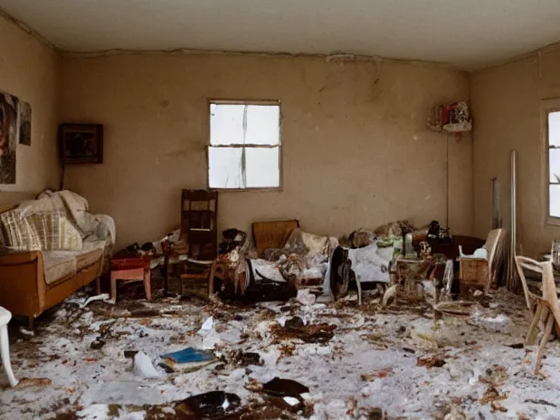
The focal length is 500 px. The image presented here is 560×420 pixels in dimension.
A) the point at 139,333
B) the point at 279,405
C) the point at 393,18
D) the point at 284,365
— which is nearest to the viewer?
the point at 279,405

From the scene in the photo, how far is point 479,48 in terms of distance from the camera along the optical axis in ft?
20.2

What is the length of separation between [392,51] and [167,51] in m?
2.86

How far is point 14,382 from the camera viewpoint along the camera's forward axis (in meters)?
3.13

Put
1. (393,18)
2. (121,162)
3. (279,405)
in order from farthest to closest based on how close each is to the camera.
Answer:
(121,162), (393,18), (279,405)

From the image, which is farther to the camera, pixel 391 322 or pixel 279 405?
pixel 391 322

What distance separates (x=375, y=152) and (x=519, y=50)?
210 centimetres

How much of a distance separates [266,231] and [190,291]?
4.59ft

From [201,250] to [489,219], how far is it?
395 centimetres

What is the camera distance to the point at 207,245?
20.6 ft

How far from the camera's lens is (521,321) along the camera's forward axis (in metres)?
4.61

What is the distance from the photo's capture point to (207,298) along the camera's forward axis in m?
5.35

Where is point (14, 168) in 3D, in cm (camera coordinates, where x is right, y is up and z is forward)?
(-274, 42, 510)

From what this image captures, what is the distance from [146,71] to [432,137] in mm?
4020

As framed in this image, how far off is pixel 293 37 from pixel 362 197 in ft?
7.79

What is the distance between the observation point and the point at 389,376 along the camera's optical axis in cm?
339

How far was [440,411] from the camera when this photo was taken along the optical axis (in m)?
2.90

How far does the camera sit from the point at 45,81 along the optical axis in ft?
19.3

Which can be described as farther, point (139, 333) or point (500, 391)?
point (139, 333)

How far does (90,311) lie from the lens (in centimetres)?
480

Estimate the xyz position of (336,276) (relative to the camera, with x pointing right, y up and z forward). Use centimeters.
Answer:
(61, -72, 541)

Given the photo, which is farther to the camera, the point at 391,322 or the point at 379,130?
the point at 379,130

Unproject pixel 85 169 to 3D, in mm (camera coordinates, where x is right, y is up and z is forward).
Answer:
(-2492, 515, 6354)
